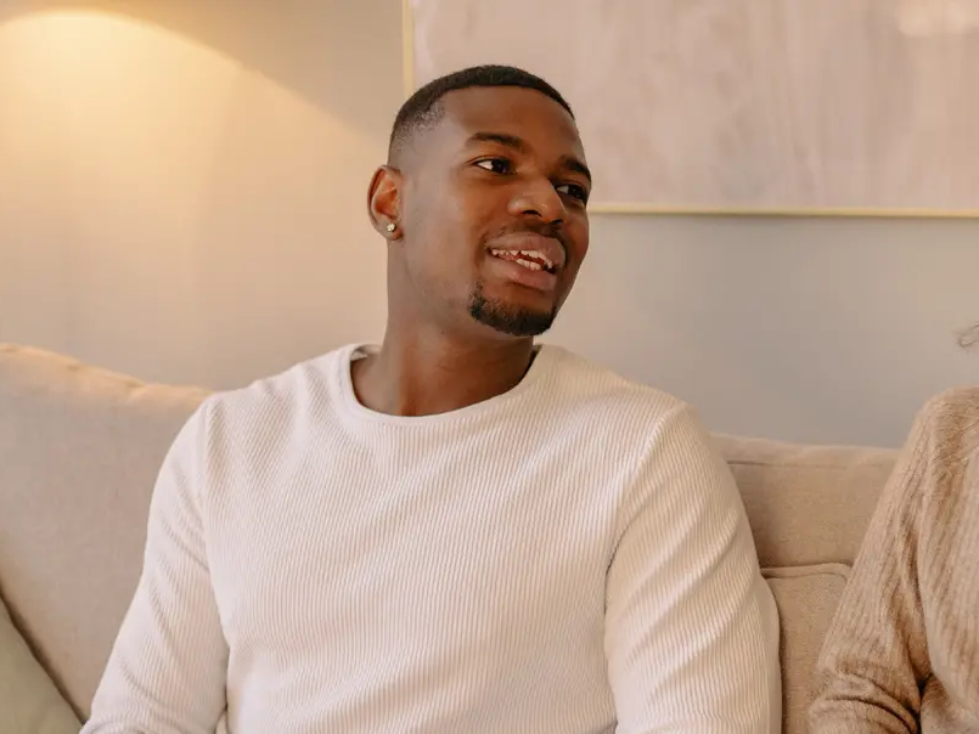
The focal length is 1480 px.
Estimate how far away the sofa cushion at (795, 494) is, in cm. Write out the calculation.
Opposite edges: (721, 451), (898, 451)
Real span: about 19.2 cm
Span in the image = 898 - 721 = 177 px
Depth = focal length * real span / span in the image = 1480 * 19.2 / 177 = 160.5 cm
